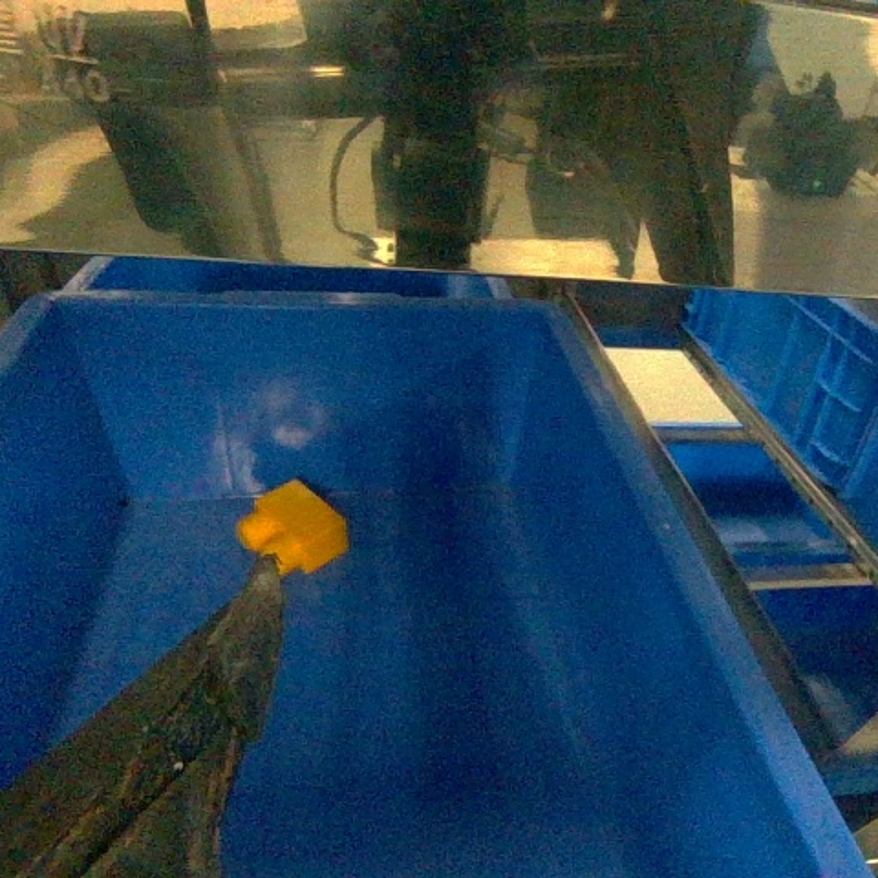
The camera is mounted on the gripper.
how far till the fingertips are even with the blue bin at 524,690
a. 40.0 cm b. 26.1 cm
b.
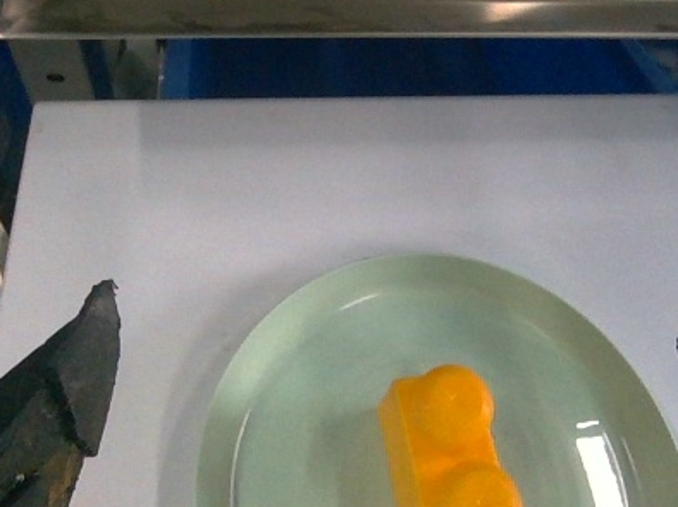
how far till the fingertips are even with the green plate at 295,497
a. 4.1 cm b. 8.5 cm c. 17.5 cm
b.
